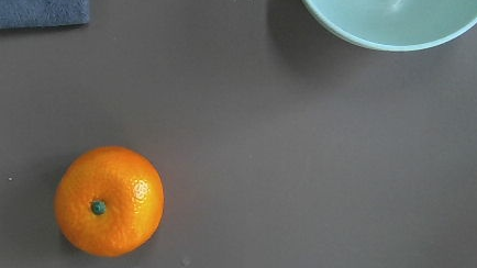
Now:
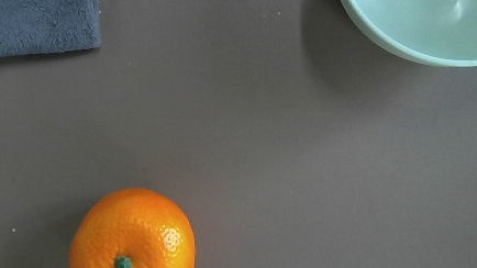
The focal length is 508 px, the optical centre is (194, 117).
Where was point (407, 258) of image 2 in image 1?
[347, 216]
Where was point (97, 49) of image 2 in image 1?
[86, 25]
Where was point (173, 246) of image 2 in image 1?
[141, 194]
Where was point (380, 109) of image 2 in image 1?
[332, 86]
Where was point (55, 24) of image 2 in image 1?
[50, 1]
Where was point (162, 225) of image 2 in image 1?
[132, 177]
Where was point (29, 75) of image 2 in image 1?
[26, 45]
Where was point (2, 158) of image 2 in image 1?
[2, 117]
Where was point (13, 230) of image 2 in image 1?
[10, 179]
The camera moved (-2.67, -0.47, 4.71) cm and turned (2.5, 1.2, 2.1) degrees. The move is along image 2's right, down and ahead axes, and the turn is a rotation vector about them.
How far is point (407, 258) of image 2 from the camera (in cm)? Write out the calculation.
In image 1: (347, 216)
Lens distortion: small
Corrected for the turn = (347, 216) rotated by (-2.5, -1.2, -2.1) degrees = (341, 233)
Parallax in x = 341 − 407 = -66 px
Pixels from centre = 341 − 194 = 147 px
Depth = (focal length × move right − pixels from centre × move ahead) ÷ parallax = (508 × (-2.67) − 147 × 4.71) ÷ (-66) = (-1356.36 − 692.37) ÷ (-66) = -2048.73 ÷ (-66) = 31.0 cm
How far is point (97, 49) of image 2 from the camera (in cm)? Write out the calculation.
In image 1: (86, 25)
Lens distortion: small
Corrected for the turn = (86, 25) rotated by (-2.5, -1.2, -2.1) degrees = (73, 52)
Parallax in x = 73 − 97 = -24 px
Pixels from centre = 73 − 194 = -121 px
Depth = (focal length × move right − pixels from centre × move ahead) ÷ parallax = (508 × (-2.67) − (-121) × 4.71) ÷ (-24) = (-1356.36 − (-569.91)) ÷ (-24) = -786.45 ÷ (-24) = 32.8 cm
